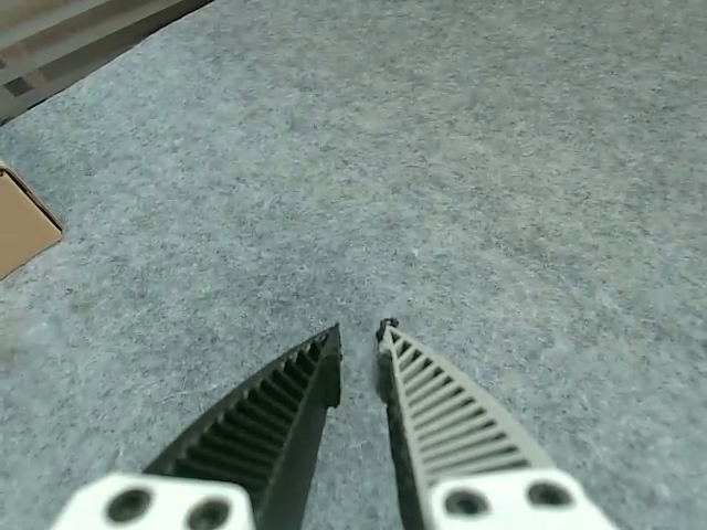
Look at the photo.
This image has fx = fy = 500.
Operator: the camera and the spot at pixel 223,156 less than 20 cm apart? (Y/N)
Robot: N
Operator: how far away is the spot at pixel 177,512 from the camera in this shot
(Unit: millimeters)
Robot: ~71 mm
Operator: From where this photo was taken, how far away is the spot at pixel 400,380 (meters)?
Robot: ~0.110 m
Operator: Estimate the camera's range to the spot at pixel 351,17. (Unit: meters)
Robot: ~0.382 m
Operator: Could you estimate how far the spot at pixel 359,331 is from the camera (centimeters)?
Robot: ~22.0 cm
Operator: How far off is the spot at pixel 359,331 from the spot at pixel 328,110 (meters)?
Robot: ~0.160 m
